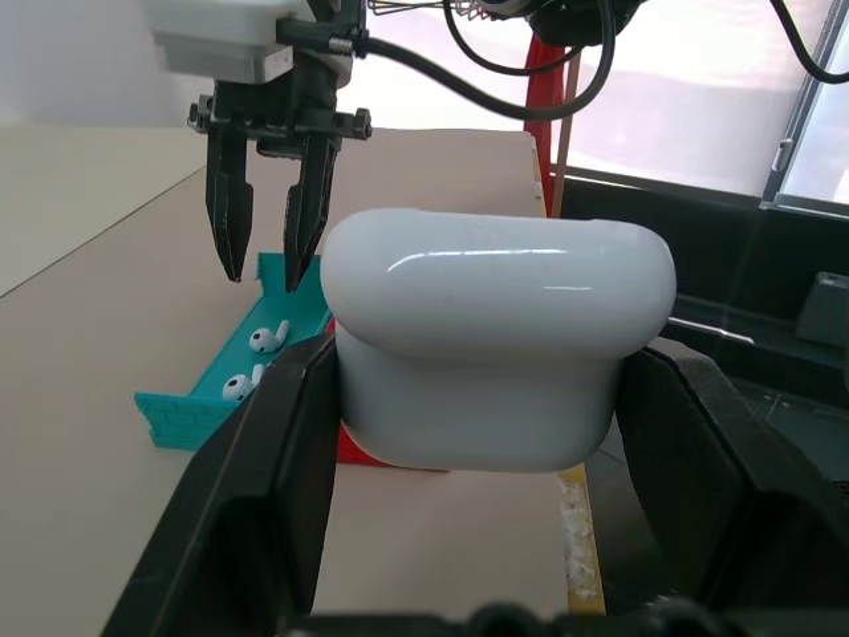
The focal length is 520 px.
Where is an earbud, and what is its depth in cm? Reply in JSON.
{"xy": [263, 341], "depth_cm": 30.4}
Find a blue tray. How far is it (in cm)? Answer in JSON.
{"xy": [183, 421], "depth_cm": 23.4}
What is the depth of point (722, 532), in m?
0.062
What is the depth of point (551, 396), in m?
0.087
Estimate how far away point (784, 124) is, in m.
1.192
